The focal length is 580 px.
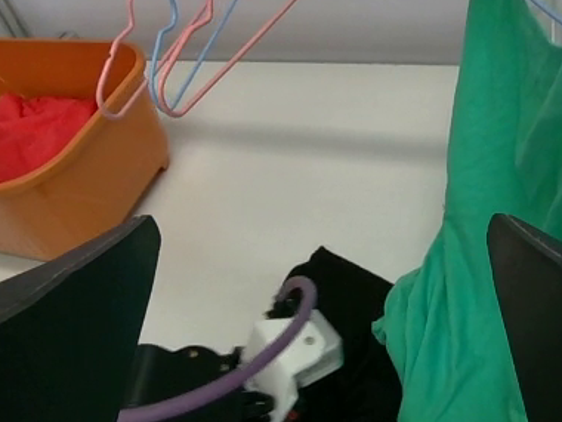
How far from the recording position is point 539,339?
0.378ft

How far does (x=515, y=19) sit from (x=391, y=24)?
1.456 feet

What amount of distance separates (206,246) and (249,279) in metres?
0.08

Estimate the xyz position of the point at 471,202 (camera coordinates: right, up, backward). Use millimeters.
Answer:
(170, 8, -504)

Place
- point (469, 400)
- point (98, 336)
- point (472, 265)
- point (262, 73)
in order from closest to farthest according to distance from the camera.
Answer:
point (98, 336)
point (469, 400)
point (472, 265)
point (262, 73)

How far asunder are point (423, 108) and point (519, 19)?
1.192ft

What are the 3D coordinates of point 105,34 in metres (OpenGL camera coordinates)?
(-0.329, 0.332, -1.086)

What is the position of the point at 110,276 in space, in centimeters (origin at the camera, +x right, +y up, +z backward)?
(-3.5, -1.3, -12.3)

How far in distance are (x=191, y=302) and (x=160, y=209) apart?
0.543ft

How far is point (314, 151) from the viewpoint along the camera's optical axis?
79.0 cm

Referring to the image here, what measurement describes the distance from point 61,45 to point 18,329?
2.634 ft

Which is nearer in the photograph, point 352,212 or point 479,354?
point 479,354

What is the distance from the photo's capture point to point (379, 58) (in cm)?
92.5

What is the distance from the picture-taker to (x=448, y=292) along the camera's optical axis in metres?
0.51

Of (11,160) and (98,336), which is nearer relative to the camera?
(98,336)

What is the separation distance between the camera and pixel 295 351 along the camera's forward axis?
39.3 centimetres

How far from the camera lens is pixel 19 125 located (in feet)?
2.54

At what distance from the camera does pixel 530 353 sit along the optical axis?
12.0cm

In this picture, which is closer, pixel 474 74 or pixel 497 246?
pixel 497 246

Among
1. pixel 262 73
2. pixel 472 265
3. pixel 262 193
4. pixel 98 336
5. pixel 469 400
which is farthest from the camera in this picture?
pixel 262 73

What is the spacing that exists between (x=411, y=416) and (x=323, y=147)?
1.353 ft

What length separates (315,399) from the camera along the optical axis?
0.53 meters

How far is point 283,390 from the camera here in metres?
0.39
